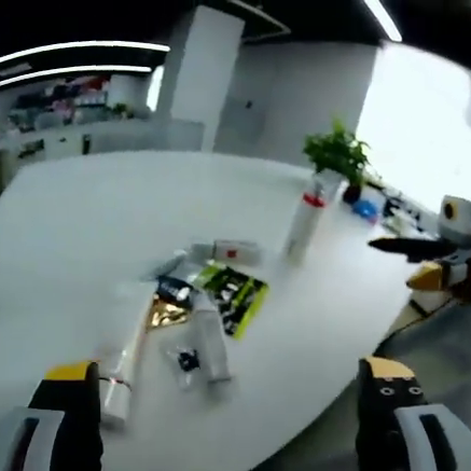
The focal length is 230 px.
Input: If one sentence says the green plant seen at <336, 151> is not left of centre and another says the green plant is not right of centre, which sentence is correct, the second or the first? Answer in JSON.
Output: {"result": "the first"}
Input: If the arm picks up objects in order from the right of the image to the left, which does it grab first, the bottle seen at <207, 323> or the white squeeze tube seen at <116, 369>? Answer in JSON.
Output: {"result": "the bottle"}
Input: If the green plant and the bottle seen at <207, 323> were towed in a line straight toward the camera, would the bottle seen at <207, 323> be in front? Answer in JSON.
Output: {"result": "yes"}
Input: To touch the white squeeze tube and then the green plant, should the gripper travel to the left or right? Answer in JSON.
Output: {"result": "right"}
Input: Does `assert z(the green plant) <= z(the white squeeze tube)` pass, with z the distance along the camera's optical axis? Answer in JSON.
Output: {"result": "no"}
